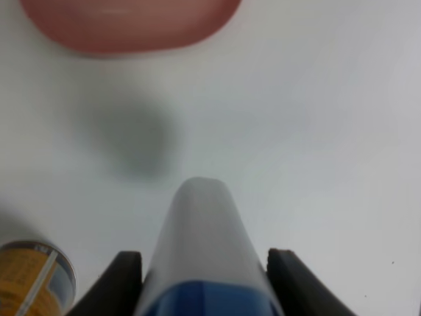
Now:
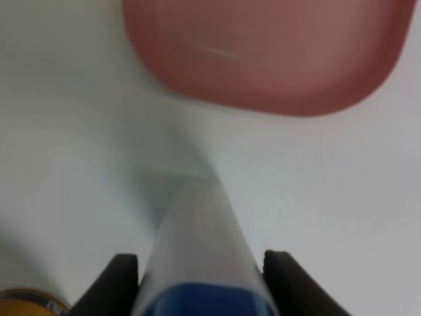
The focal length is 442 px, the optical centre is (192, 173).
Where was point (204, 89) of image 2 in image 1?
[107, 44]
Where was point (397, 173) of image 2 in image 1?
[280, 72]
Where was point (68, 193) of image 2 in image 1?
[25, 158]
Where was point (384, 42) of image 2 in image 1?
out of view
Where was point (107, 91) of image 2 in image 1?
[31, 67]
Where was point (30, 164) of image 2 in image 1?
out of view
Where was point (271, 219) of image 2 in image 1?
[192, 135]
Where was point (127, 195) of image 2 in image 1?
[73, 147]
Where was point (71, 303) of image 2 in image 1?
[55, 244]
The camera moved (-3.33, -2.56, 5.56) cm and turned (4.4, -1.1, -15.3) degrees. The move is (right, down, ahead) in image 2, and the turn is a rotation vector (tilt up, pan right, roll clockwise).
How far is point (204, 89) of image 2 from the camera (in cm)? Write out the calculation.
Match in image 1: (107, 44)
Lens distortion: small
With the camera's turn undone = (107, 44) rotated by (-4.4, 1.1, 15.3) degrees = (149, 64)
Shift in x = 149 - 204 = -55 px
Pixels from centre = 149 - 192 = -43 px
Depth = (focal length · move right - pixels from centre · move ahead) / shift = (442 · (-3.33) - (-43) · 5.56) / (-55) = (-1471.86 - (-239.08)) / (-55) = -1232.78 / (-55) = 22.4 cm
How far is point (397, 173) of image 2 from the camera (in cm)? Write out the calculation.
Match in image 1: (280, 72)
Lens distortion: small
With the camera's turn undone = (280, 72) rotated by (-4.4, 1.1, 15.3) degrees = (307, 134)
Shift in x = 307 - 397 = -90 px
Pixels from centre = 307 - 192 = 115 px
Depth = (focal length · move right - pixels from centre · move ahead) / shift = (442 · (-3.33) - 115 · 5.56) / (-90) = (-1471.86 - 639.4) / (-90) = -2111.26 / (-90) = 23.5 cm
